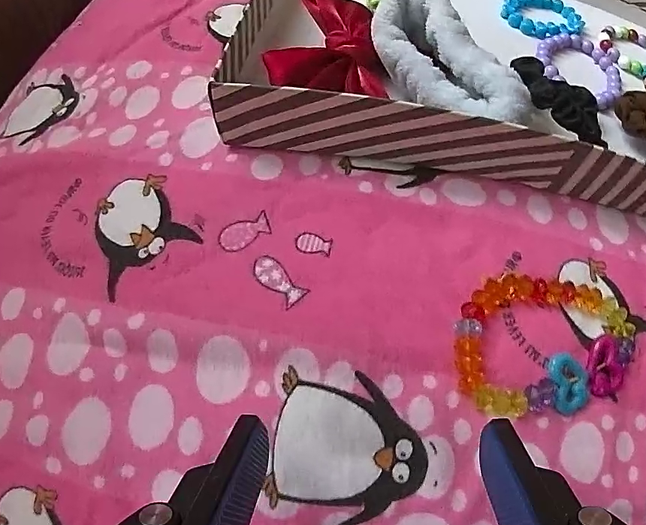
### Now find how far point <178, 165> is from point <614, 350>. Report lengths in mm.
193 millimeters

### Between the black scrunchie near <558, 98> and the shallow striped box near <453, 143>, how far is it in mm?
56 millimeters

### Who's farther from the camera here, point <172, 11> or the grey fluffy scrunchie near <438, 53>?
point <172, 11>

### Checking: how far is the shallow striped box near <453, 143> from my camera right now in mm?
175 millimeters

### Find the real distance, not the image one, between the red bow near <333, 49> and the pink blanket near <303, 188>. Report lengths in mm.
69 millimeters

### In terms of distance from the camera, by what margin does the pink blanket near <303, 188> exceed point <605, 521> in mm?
125 millimeters

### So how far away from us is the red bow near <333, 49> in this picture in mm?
197 millimeters

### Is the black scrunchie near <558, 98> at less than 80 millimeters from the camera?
no

